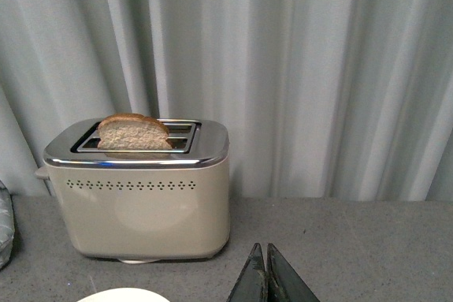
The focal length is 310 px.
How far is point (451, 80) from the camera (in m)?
0.515
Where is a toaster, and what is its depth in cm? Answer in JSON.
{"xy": [135, 206], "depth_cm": 42.2}
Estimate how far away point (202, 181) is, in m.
0.406
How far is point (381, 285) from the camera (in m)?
0.448
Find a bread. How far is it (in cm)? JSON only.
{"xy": [123, 130], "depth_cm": 40.1}
